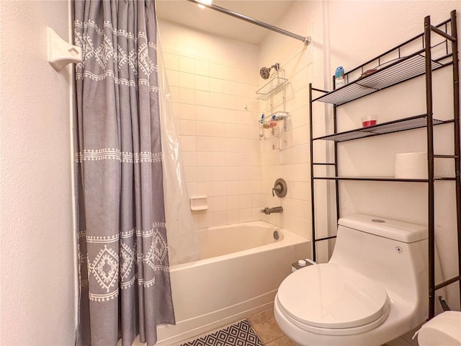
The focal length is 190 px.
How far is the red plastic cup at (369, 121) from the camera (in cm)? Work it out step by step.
Edges: (361, 120), (377, 120)
True size: about 8.3 cm
Apparent size = 377 - 361 = 16 px
Depth = focal length * true size / apparent size = 190 * 8.3 / 16 = 98.6 cm
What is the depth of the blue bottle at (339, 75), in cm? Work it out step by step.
Edges: (339, 66), (339, 87)
True size: about 13.7 cm
Apparent size = 87 - 66 = 21 px
Depth = focal length * true size / apparent size = 190 * 13.7 / 21 = 124.0 cm
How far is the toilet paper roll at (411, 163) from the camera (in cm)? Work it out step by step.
Edges: (394, 165), (427, 165)
True size: about 14.6 cm
Apparent size = 427 - 394 = 33 px
Depth = focal length * true size / apparent size = 190 * 14.6 / 33 = 84.1 cm
